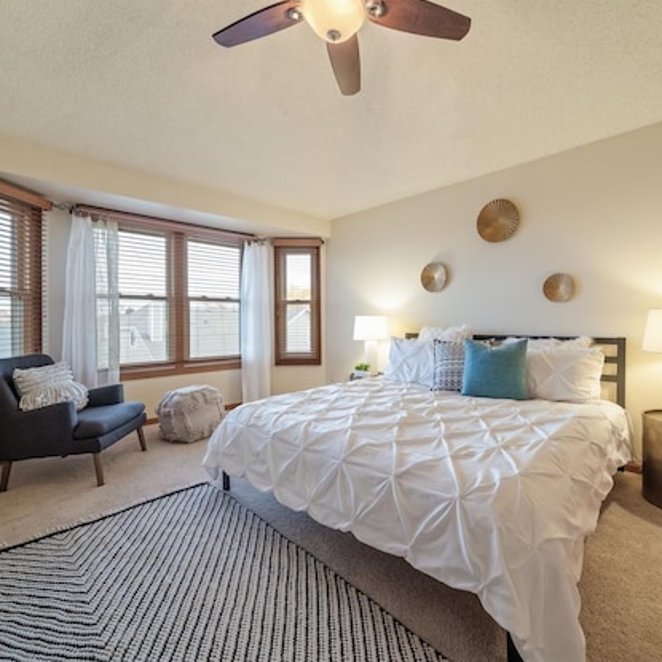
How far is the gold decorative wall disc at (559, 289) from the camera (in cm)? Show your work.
Edge pixels: (541, 288), (576, 288)
True span ≈ 29.7 cm
Apparent span = 576 - 541 = 35 px
Focal length ≈ 360 px
Distance = focal length * true span / apparent span = 360 * 29.7 / 35 = 305.5 cm
